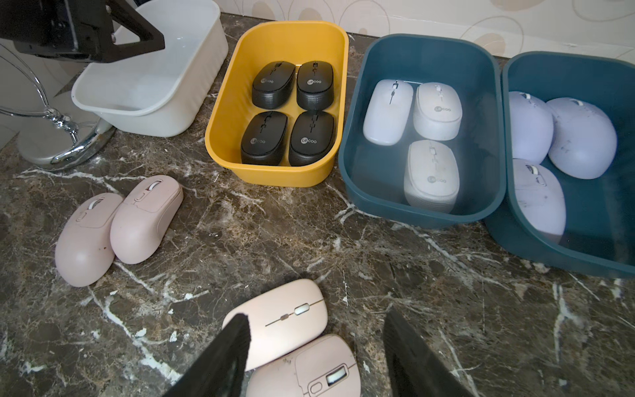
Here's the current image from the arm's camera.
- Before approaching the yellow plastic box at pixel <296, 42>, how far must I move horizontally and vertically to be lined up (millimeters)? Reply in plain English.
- Slide 35 mm left and 136 mm up.
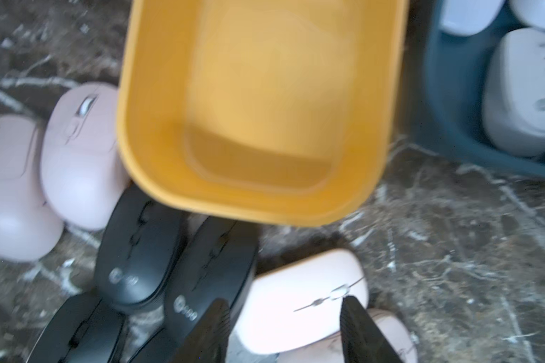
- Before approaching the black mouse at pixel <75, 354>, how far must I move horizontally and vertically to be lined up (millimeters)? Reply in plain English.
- Slide 159 mm left and 105 mm down.
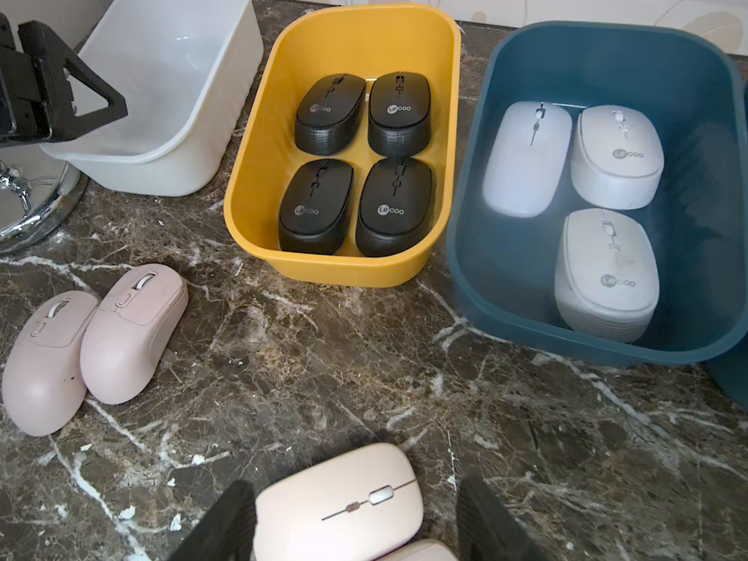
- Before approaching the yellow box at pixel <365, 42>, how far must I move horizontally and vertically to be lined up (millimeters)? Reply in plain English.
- Slide 7 mm right and 141 mm up.
